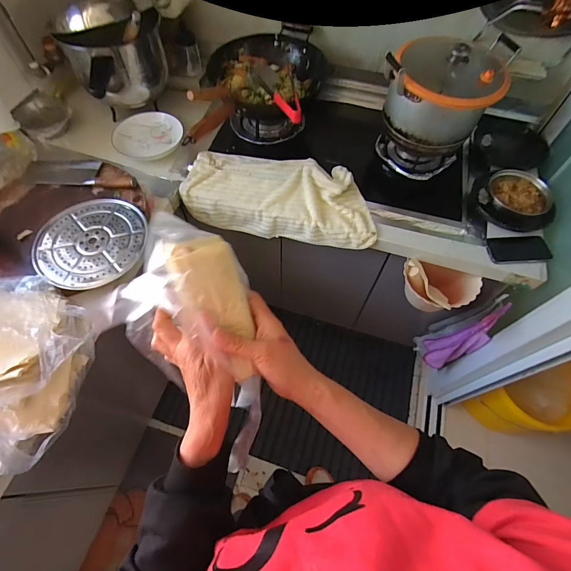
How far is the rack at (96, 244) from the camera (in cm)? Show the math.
Edge pixels: (31, 246), (144, 246)
Physical size ≈ 26.2 cm
Apparent size = 144 − 31 = 113 px
Focal length ≈ 330 px
Depth = focal length × physical size / apparent size = 330 × 26.2 / 113 = 76.5 cm
